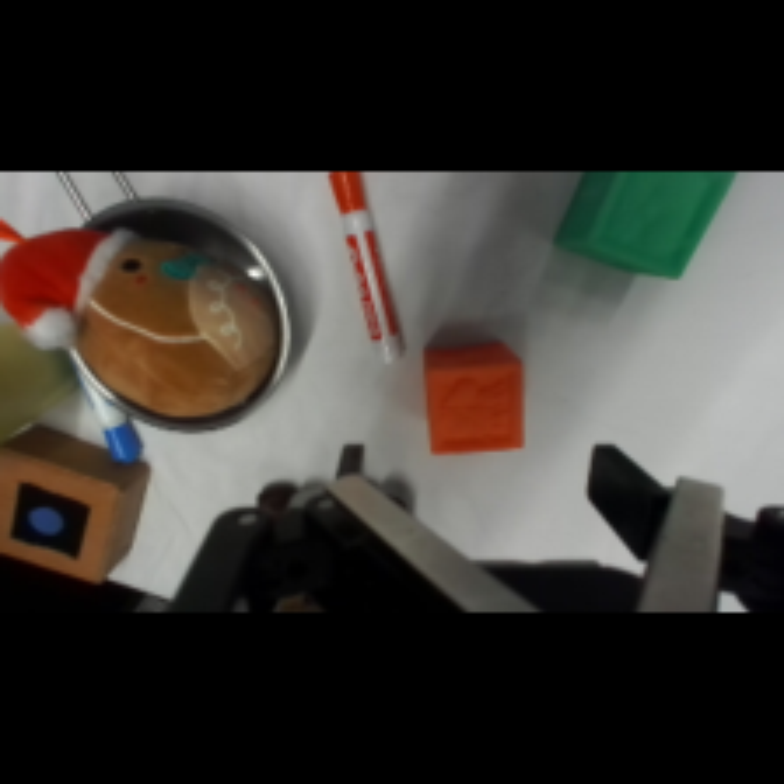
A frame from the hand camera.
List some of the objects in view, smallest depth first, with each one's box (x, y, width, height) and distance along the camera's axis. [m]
brown plush toy: [0, 231, 280, 185]; 0.208 m
green block: [556, 172, 179, 108]; 0.215 m
metal pan: [56, 172, 234, 262]; 0.232 m
orange block: [424, 343, 101, 112]; 0.249 m
red marker: [329, 172, 73, 192]; 0.256 m
yellow-green object: [0, 322, 77, 122]; 0.261 m
wooden block: [0, 427, 150, 157]; 0.300 m
blue marker: [80, 378, 64, 88]; 0.313 m

